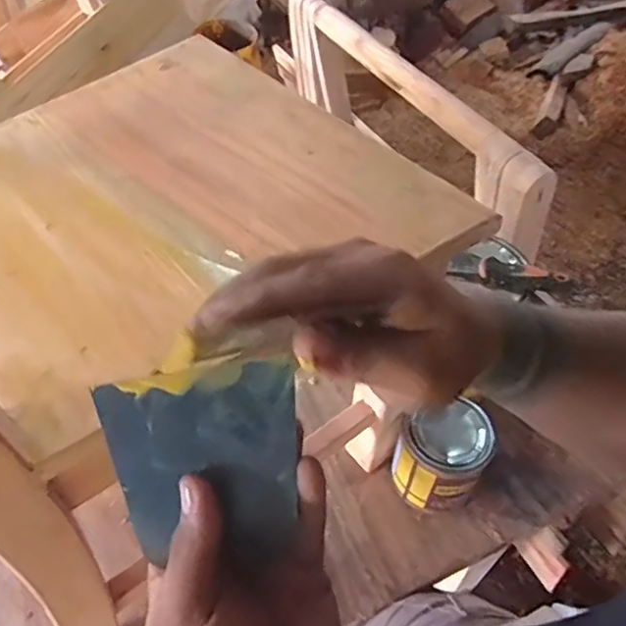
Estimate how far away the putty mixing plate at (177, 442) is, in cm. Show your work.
Endpoints: (254, 360), (254, 560)
Actual size ≈ 10.2 cm
Size in pixels = 560 - 360 = 200 px
Focal length ≈ 590 px
Depth = focal length · actual size / size in pixels = 590 · 10.2 / 200 = 30.1 cm
